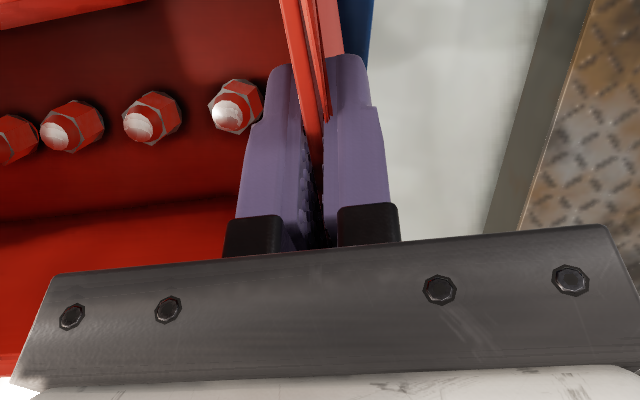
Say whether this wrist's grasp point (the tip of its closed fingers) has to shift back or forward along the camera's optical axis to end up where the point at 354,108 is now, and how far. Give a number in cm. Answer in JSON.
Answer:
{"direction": "back", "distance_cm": 3.1}

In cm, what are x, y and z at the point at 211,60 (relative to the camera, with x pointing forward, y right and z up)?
(20.3, -5.2, 6.7)

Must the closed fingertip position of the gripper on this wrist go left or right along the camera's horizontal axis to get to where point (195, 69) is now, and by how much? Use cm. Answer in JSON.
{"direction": "left", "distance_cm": 6.3}

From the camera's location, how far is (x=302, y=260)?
70mm

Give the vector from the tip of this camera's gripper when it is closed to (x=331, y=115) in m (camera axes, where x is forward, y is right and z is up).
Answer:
(-0.030, 0.000, -0.007)

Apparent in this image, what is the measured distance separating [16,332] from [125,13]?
14.3 centimetres

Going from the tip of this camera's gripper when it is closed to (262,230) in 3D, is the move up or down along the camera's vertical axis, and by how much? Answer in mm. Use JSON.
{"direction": "down", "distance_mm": 33}

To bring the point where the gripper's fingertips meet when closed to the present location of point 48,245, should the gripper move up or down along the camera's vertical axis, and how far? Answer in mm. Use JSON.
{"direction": "down", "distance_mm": 51}

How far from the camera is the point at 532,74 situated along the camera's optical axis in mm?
694

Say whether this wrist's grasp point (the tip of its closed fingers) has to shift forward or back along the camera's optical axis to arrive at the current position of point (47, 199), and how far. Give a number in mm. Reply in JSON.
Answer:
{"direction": "forward", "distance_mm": 122}

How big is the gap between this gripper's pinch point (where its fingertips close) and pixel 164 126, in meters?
0.102

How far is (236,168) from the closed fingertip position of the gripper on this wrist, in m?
0.111

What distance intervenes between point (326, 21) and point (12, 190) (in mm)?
222

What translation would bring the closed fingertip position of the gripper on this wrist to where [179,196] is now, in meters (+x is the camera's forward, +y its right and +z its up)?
(0.112, -0.082, -0.025)

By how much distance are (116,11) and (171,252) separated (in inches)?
4.53

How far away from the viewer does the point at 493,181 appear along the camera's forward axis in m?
0.835

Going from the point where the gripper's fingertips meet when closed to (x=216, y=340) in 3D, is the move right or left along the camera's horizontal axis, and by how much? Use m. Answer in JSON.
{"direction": "left", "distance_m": 0.018}

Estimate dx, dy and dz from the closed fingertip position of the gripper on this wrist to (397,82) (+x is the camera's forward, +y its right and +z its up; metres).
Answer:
(0.637, 0.138, 0.185)

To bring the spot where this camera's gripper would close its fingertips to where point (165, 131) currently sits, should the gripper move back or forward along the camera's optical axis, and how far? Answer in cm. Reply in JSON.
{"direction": "forward", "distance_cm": 7.0}

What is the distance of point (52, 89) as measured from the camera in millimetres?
218
